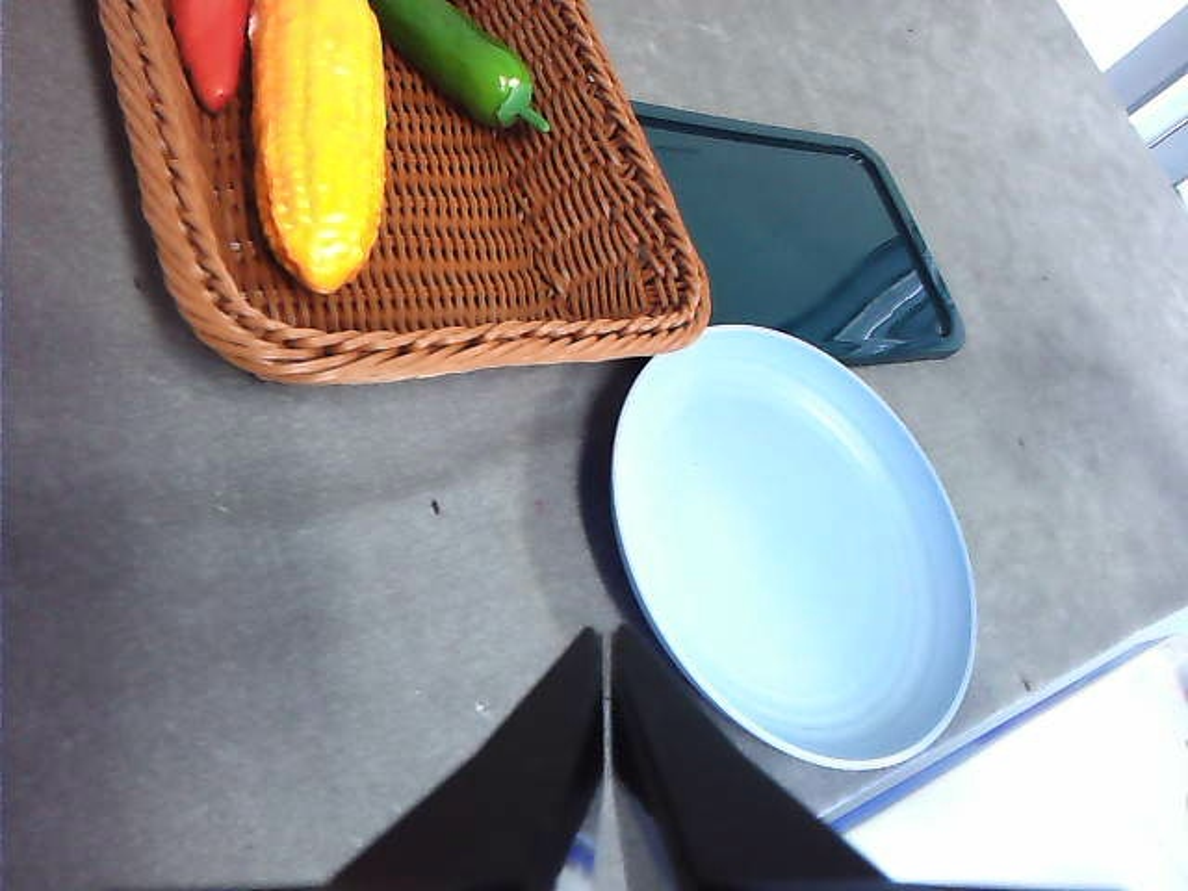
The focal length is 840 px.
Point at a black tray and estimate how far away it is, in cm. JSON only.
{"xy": [800, 232], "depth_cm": 50.6}
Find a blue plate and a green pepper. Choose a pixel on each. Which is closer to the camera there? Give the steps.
Blue plate: pixel (800, 539), depth ≈ 40.0 cm
Green pepper: pixel (459, 58), depth ≈ 36.2 cm
Comparison: 36.2 < 40.0
Answer: green pepper
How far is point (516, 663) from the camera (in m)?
0.304
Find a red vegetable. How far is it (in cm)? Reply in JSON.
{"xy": [212, 41], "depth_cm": 30.5}
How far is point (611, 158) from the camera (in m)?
0.365
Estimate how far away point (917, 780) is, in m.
0.372
